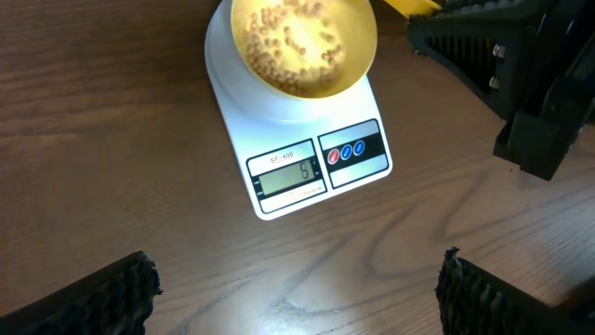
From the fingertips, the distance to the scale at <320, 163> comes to 207mm.
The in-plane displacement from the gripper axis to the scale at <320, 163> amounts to 20mm right and 55mm down.
